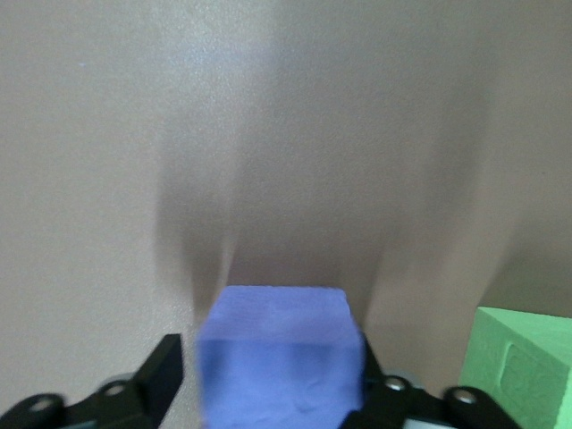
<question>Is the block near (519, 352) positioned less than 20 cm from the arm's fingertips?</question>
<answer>Yes</answer>
